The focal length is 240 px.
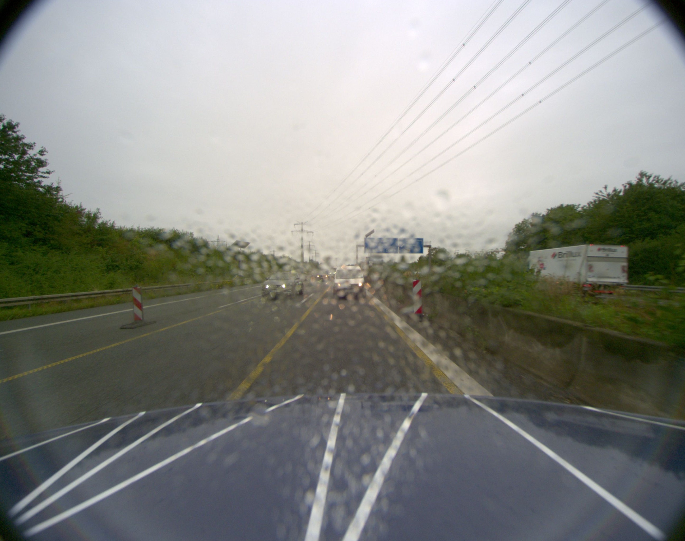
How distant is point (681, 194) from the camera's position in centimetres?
2264

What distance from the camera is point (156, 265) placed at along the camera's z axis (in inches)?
948

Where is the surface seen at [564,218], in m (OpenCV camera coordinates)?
(29.65, -7.42, 32.39)

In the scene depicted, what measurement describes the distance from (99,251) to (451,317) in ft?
88.2

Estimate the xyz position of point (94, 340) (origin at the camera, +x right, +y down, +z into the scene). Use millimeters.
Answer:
(-6575, 1768, 6341)

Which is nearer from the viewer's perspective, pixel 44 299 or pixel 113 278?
pixel 44 299

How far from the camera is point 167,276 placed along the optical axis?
73.0 feet

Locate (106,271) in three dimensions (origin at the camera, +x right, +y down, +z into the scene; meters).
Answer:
(-17.84, -0.12, 18.11)

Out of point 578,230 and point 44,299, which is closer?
point 44,299

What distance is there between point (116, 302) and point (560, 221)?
50269 mm

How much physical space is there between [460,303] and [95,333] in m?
10.1

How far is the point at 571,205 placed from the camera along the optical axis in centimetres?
3664

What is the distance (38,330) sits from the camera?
25.2 feet

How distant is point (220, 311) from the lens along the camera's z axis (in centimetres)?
1051

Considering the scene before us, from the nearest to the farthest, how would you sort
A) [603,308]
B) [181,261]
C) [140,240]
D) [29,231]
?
[603,308]
[29,231]
[140,240]
[181,261]

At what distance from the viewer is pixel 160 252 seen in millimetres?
27760

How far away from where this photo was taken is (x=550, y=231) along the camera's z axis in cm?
3657

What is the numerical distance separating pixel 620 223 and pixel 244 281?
41532 mm

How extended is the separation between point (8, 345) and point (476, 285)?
38.2ft

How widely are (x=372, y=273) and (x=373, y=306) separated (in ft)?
40.2

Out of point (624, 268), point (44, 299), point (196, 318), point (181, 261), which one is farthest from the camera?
point (181, 261)

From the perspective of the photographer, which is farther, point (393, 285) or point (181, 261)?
point (181, 261)

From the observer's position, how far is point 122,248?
69.8 feet
